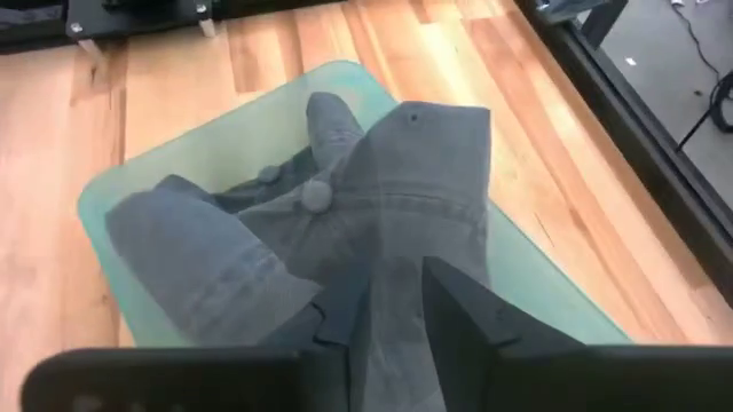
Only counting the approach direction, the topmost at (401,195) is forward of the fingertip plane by 60 mm.
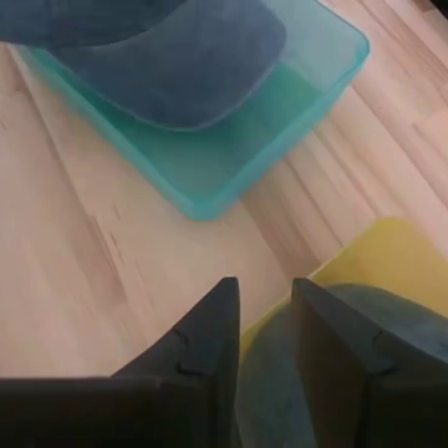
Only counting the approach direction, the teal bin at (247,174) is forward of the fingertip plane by 228 mm.
